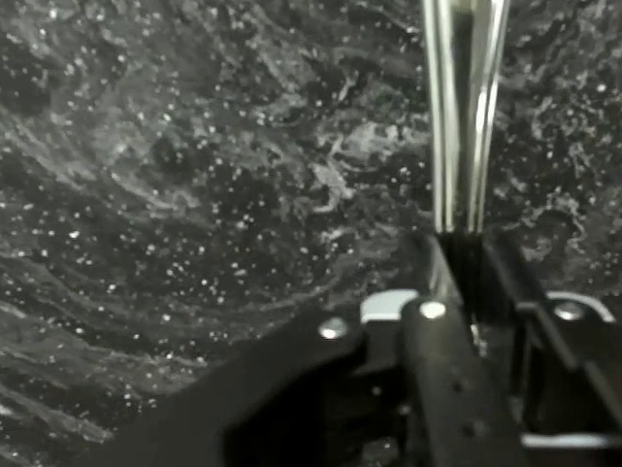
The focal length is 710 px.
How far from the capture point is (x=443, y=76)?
6.51 inches

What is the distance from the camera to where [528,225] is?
0.702 feet

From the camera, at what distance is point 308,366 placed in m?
0.110

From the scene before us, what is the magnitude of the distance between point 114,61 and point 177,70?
0.017m

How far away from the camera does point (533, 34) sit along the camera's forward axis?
0.200 m

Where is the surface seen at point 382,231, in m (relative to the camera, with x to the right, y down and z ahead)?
(0.022, -0.001, 0.213)

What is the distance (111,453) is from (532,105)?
6.24 inches

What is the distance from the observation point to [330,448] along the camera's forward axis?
0.402 ft

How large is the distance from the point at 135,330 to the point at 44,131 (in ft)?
0.209

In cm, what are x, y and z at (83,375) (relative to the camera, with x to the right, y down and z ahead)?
(-6.9, 4.3, 22.0)

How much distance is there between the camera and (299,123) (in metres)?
0.204

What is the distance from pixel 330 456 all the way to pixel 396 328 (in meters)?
0.025

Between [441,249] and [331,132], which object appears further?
[331,132]

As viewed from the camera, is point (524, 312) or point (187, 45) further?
point (187, 45)

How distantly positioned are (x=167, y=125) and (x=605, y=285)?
0.142 meters

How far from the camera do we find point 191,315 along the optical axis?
217 mm

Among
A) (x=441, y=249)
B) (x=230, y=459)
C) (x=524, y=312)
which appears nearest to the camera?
(x=230, y=459)

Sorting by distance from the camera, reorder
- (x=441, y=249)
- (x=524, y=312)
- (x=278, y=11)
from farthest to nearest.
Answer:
(x=278, y=11) → (x=441, y=249) → (x=524, y=312)

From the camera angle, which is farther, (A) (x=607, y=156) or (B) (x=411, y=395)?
(A) (x=607, y=156)

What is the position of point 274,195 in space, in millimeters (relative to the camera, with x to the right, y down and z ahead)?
(-11, -11, 209)

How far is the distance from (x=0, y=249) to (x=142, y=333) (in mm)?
47

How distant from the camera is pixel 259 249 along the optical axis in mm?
212

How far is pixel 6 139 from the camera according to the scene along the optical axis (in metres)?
0.202
